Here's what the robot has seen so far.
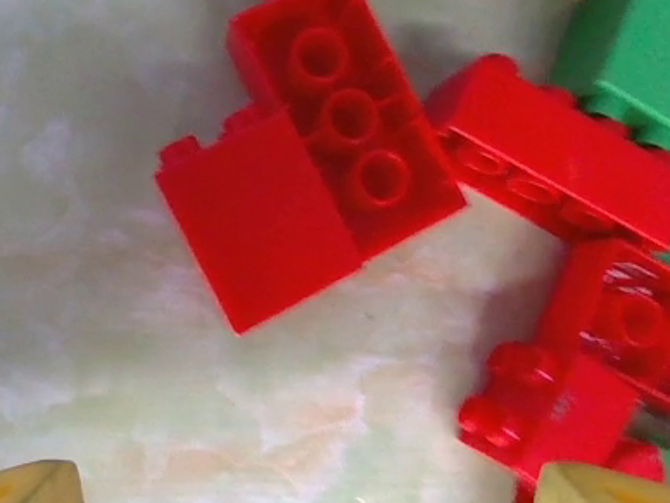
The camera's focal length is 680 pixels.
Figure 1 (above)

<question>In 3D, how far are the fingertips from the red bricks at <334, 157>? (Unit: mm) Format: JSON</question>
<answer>{"result_mm": 81}</answer>
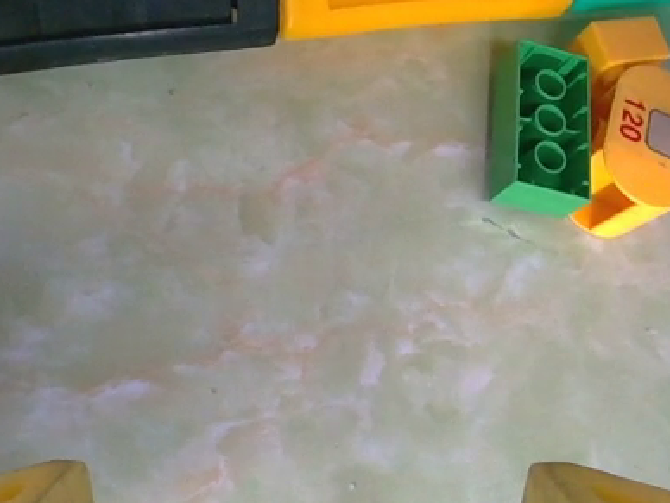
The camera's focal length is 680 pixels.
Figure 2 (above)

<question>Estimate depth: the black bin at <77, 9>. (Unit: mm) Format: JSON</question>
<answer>{"result_mm": 207}</answer>
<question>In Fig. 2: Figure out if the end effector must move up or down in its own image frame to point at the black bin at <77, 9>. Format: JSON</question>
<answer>{"result": "up"}</answer>
